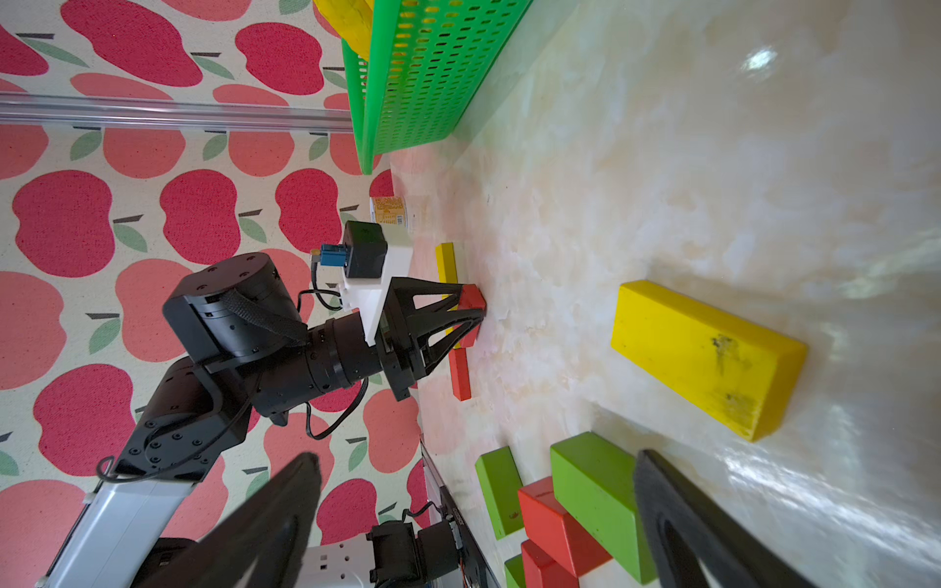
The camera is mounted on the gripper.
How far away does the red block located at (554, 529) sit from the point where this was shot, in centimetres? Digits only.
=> 19.4
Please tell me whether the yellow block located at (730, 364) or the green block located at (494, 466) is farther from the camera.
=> green block
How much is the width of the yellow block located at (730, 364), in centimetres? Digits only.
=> 3.2
